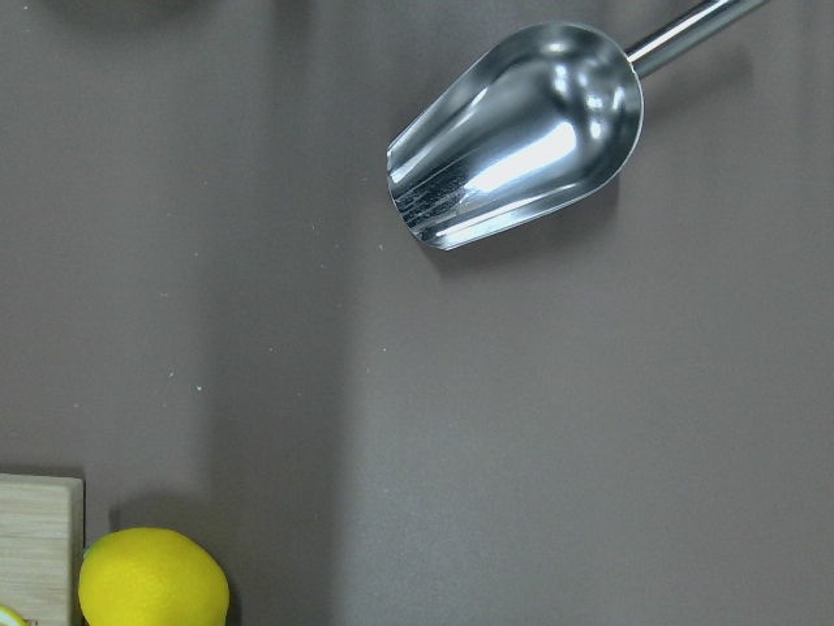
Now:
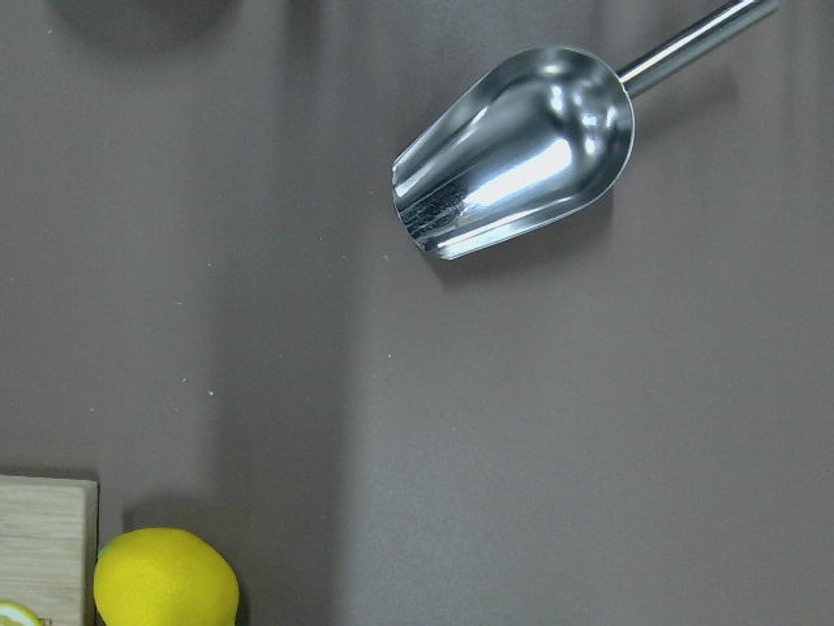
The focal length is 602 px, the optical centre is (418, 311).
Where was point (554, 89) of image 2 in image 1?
[558, 69]
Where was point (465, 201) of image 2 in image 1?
[465, 187]
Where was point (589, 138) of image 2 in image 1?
[595, 122]
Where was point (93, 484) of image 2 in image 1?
[78, 482]
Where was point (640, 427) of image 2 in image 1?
[645, 423]
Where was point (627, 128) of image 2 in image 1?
[635, 111]
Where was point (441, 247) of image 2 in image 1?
[439, 236]
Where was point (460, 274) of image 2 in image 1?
[459, 265]
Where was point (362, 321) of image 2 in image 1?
[357, 313]
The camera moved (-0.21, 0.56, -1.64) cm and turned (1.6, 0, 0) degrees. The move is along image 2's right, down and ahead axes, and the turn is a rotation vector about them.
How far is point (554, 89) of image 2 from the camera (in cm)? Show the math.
Match in image 1: (558, 69)
Lens distortion: small
Corrected for the turn = (558, 69) rotated by (-1.6, 0, 0) degrees = (556, 88)
Disparity in x = 556 − 554 = 2 px, too small to triangulate
Depth ≈ 35.8 cm
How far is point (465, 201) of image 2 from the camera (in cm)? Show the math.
Match in image 1: (465, 187)
Lens distortion: small
Corrected for the turn = (465, 187) rotated by (-1.6, 0, 0) degrees = (465, 204)
Disparity in y = 204 − 201 = 3 px, too small to triangulate
Depth ≈ 37.0 cm
